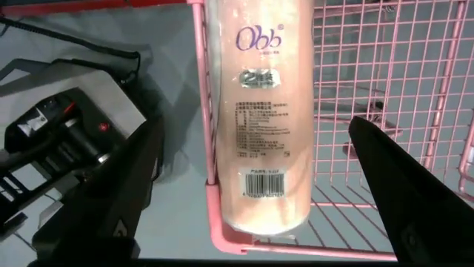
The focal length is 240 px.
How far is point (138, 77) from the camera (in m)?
0.902
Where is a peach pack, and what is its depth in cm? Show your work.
Position in the image: (258, 89)
Endpoints: (218, 118), (311, 116)
Size in pixels = √((311 - 218)² + (118 - 116)²) = 93 px
Actual size ≈ 7.2 cm
Depth = focal length · actual size / size in pixels = 240 · 7.2 / 93 = 18.6 cm
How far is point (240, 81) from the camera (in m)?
0.175
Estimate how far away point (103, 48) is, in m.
0.796
